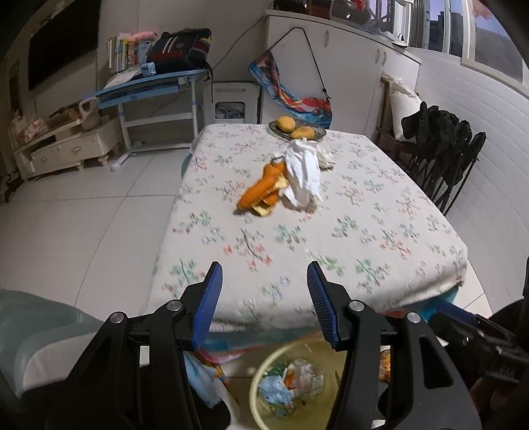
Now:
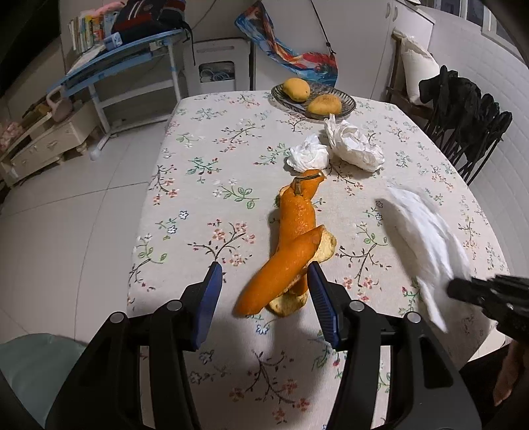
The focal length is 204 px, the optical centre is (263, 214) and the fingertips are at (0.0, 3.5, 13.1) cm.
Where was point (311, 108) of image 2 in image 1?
[293, 135]
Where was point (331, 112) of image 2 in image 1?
[304, 136]
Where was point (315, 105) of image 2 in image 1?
[295, 133]
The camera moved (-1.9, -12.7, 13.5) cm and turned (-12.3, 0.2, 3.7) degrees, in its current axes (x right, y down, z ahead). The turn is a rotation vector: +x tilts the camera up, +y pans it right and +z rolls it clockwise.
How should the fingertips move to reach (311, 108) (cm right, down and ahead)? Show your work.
Match in image 1: (293, 135)
Lens distortion: too large to triangulate
Depth ≈ 27.6 cm
Right of the camera ≈ 7.5 cm
Down from the camera ≈ -16.3 cm
From the fingertips = (right, down, depth) − fingertips = (7.5, -16.3, 27.6) − (0.0, 3.5, 13.1) = (7.5, -19.8, 14.5) cm
Would the fingertips close on that exact spot? no
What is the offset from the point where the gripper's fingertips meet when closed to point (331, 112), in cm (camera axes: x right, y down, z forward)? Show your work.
Match in image 1: (304, 136)
Lens distortion: too large to triangulate
Depth ≈ 27.2 cm
Right of the camera ≈ 10.4 cm
Down from the camera ≈ -15.6 cm
From the fingertips = (right, down, depth) − fingertips = (10.4, -15.6, 27.2) − (0.0, 3.5, 13.1) = (10.4, -19.1, 14.1) cm
Would the fingertips close on that exact spot? no
